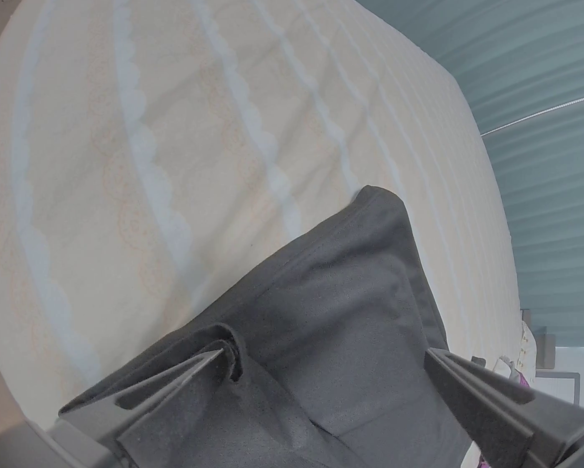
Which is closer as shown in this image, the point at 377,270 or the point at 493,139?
the point at 377,270

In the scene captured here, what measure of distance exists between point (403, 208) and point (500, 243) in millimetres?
757

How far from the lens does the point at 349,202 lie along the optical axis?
185 mm

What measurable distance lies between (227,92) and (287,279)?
0.468 feet

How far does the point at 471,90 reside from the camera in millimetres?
890

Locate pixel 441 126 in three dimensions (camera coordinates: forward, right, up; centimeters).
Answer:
(38.5, 32.4, 24.9)

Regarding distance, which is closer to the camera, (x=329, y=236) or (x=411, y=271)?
(x=329, y=236)

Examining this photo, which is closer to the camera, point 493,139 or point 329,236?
point 329,236

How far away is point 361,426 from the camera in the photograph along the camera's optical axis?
141mm

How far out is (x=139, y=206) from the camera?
0.358 feet

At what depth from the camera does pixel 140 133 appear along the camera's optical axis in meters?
0.113

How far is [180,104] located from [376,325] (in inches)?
8.90

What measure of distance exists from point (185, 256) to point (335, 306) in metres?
0.103

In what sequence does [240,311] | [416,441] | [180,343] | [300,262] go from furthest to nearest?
[416,441] → [300,262] → [240,311] → [180,343]

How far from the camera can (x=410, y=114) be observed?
302mm

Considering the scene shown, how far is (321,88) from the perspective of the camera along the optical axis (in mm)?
197

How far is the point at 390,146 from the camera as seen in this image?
0.241 metres

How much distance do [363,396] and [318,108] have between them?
0.867 ft

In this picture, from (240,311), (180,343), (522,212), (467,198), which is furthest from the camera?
(522,212)

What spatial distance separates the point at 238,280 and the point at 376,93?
0.293 metres

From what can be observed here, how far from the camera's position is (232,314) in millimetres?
115

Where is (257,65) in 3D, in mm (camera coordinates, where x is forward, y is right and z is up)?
(164, -35, 147)

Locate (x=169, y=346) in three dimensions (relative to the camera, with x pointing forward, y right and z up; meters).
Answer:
(0.089, -0.060, -0.051)
